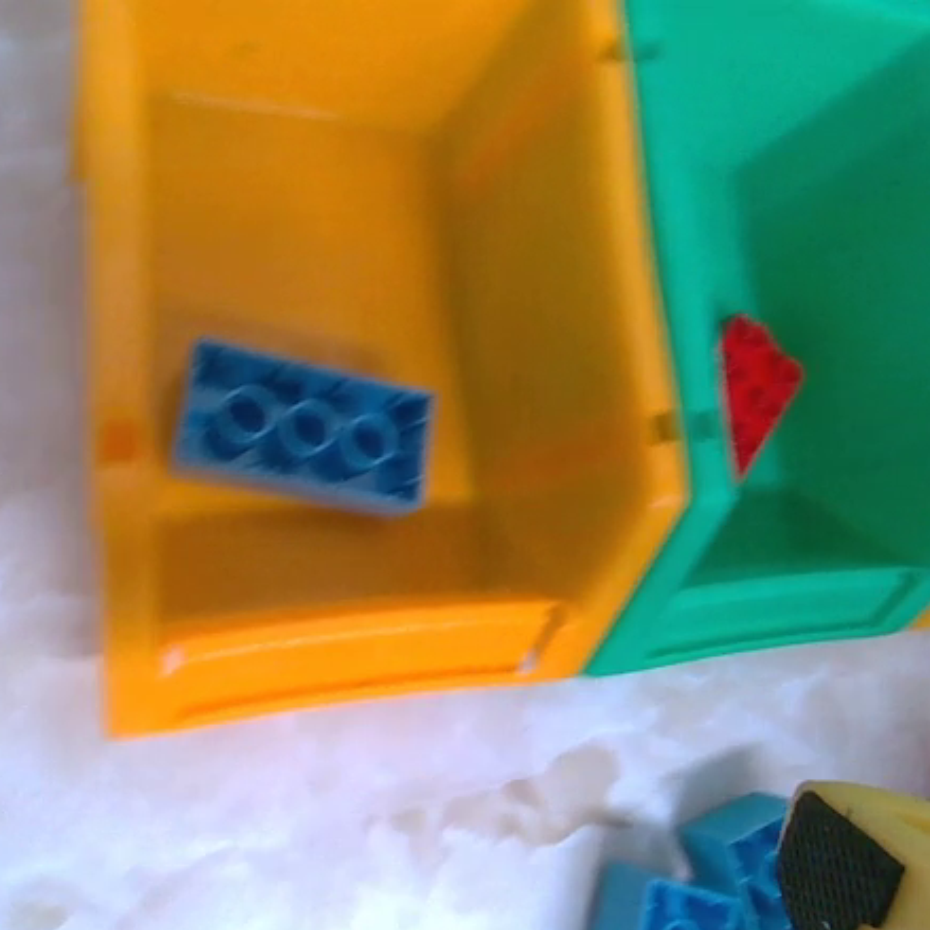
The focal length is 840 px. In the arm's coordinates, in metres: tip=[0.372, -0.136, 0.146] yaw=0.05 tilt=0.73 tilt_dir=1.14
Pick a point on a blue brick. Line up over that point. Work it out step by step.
Blue brick: pixel (297, 428)
Going straight down, the gripper lands at: (193, 742)
Offset right in the image ≈ 0.024 m
Offset up in the image ≈ 0.076 m
Image right, in the arm's axes = (cos(yaw), sin(yaw)) = (cos(0.05), sin(0.05)) = (0.999, 0.050)
Image up, in the arm's axes = (-sin(yaw), cos(yaw)) = (-0.050, 0.999)
Move = offset right × image right + offset up × image up = 0.024 × (0.999, 0.050) + 0.076 × (-0.050, 0.999) = (0.020, 0.077) m
New position = tip + move = (0.372, -0.136) + (0.020, 0.077) = (0.392, -0.059) m
Distance to move = √(0.020² + 0.077²) = 0.080 m
Lined up before moving (within 0.02 m)? 0.080 ≥ 0.02, so no
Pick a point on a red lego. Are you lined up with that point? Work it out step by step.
Red lego: pixel (763, 380)
Going straight down, the gripper lands at: (193, 742)
Offset right in the image ≈ 0.177 m
Offset up in the image ≈ 0.107 m
Image right, in the arm's axes = (cos(yaw), sin(yaw)) = (cos(0.05), sin(0.05)) = (0.999, 0.050)
Image up, in the arm's axes = (-sin(yaw), cos(yaw)) = (-0.050, 0.999)
Move = offset right × image right + offset up × image up = 0.177 × (0.999, 0.050) + 0.107 × (-0.050, 0.999) = (0.171, 0.116) m
New position = tip + move = (0.372, -0.136) + (0.171, 0.116) = (0.543, -0.020) m
Distance to move = √(0.171² + 0.116²) = 0.207 m
Lined up (within 0.02 m)? 0.207 ≥ 0.02, so no
